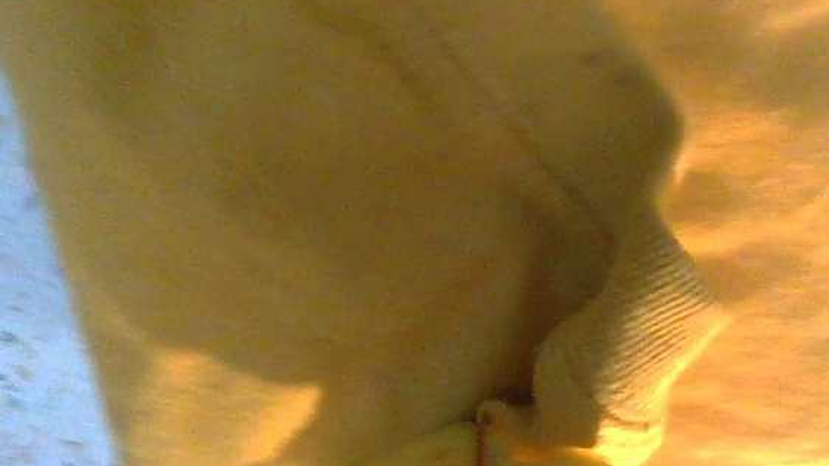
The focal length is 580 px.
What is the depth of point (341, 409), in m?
0.10
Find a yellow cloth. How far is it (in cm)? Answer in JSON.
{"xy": [356, 149], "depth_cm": 8.9}
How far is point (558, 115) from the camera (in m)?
0.08
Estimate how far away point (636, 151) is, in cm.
8.4
